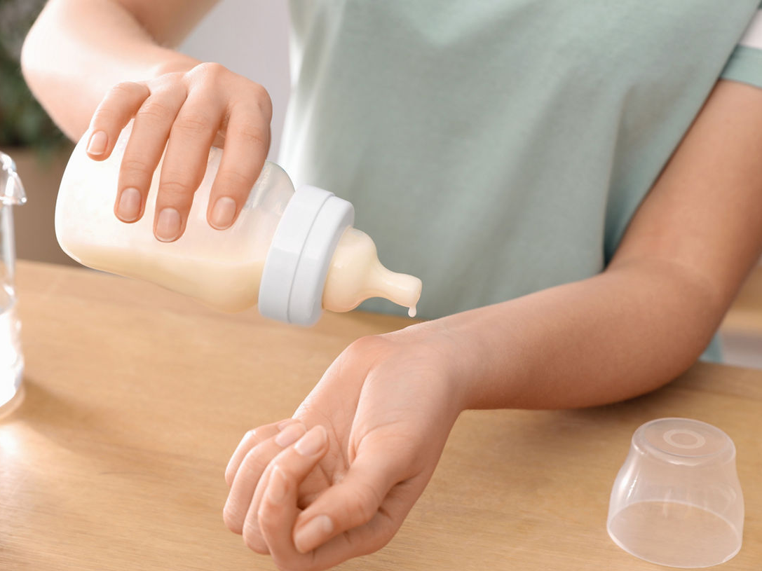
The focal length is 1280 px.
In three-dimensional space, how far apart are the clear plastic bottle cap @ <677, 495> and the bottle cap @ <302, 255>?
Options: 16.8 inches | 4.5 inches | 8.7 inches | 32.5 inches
8.7 inches

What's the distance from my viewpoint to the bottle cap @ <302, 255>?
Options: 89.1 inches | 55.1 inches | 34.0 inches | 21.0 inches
21.0 inches

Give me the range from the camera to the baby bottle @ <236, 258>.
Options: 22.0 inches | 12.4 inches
22.0 inches

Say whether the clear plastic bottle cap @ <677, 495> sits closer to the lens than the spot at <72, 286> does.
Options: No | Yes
Yes

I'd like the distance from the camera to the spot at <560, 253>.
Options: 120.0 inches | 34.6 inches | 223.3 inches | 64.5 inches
34.6 inches

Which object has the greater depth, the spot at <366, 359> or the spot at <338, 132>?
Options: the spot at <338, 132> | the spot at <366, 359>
the spot at <338, 132>

